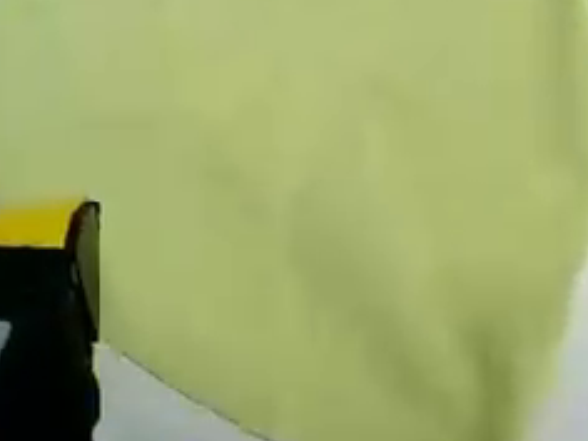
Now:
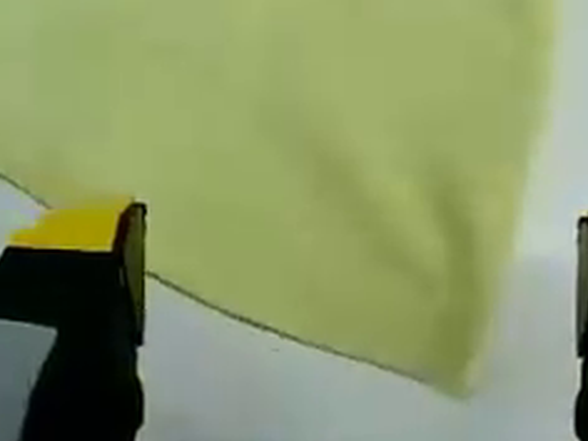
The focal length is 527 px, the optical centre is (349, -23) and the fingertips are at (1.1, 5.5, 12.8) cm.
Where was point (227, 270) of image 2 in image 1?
[239, 380]
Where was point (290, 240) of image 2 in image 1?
[307, 366]
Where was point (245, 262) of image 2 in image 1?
[257, 381]
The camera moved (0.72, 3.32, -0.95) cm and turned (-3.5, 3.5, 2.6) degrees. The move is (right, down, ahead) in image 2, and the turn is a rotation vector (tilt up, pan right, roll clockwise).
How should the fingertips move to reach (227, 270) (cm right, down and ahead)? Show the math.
In image 1: (239, 380)
Lens distortion: too large to triangulate
Estimated depth ≈ 13.5 cm
Right of the camera ≈ -3.6 cm
Down from the camera ≈ 8.6 cm
From the fingertips = (right, down, depth) − fingertips = (-3.6, 8.6, 13.5) − (1.1, 5.5, 12.8) = (-4.7, 3.1, 0.7) cm
Would the fingertips close on that exact spot? no
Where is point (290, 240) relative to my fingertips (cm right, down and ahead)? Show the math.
In image 1: (307, 366)
Lens distortion: too large to triangulate
Estimated depth ≈ 14.0 cm
Right of the camera ≈ -1.7 cm
Down from the camera ≈ 7.7 cm
From the fingertips = (right, down, depth) − fingertips = (-1.7, 7.7, 14.0) − (1.1, 5.5, 12.8) = (-2.8, 2.2, 1.2) cm
Would the fingertips close on that exact spot? no
